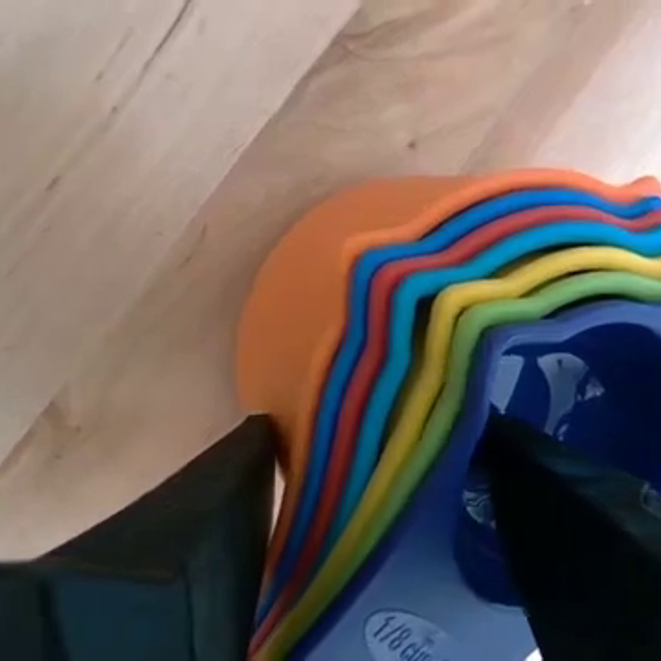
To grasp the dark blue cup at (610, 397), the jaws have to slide right.
